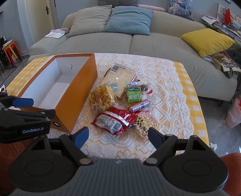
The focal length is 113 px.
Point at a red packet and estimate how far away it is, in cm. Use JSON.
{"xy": [111, 120], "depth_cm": 30.6}
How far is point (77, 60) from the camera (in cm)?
44.9
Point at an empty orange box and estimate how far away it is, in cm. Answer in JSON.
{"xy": [84, 84], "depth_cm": 37.6}
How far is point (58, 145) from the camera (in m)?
0.079
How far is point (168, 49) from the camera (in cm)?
71.3
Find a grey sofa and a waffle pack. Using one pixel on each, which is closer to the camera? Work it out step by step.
Grey sofa: pixel (135, 42), depth ≈ 79.4 cm
Waffle pack: pixel (102, 98), depth ≈ 35.6 cm
Compare the depths: 35.6 < 79.4
Closer: waffle pack
